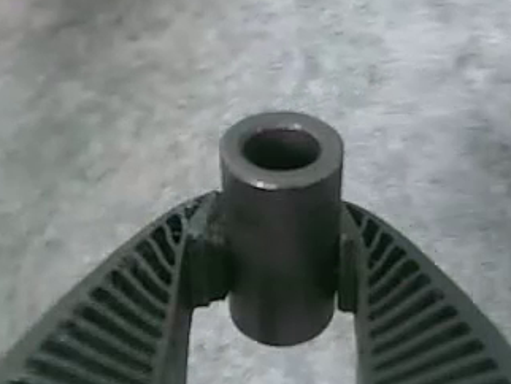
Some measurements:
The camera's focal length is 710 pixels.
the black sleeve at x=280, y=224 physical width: 0.020 meters
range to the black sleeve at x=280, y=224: 0.111 meters
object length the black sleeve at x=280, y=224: 0.042 meters
